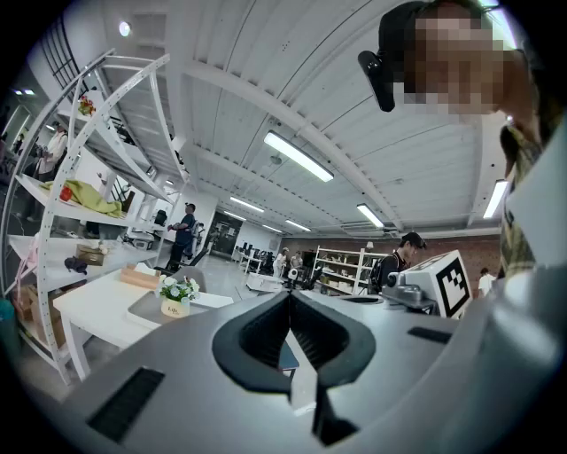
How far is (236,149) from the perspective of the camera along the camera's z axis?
8.080 ft

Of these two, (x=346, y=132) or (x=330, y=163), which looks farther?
(x=330, y=163)

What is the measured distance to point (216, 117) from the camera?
1725 mm

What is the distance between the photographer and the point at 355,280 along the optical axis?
12.045 feet

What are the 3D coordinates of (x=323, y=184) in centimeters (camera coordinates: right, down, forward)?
(84.5, -92.6, 290.5)

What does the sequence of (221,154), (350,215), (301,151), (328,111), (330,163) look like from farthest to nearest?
(350,215) > (221,154) > (330,163) > (301,151) > (328,111)

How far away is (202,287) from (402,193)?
3.61 meters

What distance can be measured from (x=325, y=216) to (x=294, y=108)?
11.284 ft

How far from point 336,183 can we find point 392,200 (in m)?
1.37

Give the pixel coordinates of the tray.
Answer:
(146, 309)

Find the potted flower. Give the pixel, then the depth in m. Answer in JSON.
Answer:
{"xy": [176, 295], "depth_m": 0.401}

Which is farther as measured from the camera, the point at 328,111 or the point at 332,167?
the point at 332,167

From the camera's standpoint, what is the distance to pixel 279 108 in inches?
52.29

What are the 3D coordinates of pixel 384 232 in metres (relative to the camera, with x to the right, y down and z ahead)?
(3.040, 0.220, 3.646)

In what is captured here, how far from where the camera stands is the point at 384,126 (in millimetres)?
1205

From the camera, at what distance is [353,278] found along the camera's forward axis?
12.511 feet

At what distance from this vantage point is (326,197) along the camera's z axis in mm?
3393

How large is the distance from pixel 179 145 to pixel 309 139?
2.37 metres

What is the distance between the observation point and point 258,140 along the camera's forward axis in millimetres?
2119
